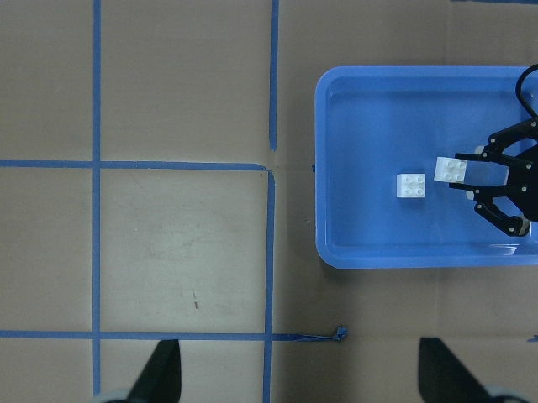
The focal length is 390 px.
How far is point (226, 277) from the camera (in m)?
0.544
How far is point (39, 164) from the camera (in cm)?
53.2
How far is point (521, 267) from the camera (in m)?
0.552
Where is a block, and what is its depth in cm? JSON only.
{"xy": [409, 184], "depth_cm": 52.3}
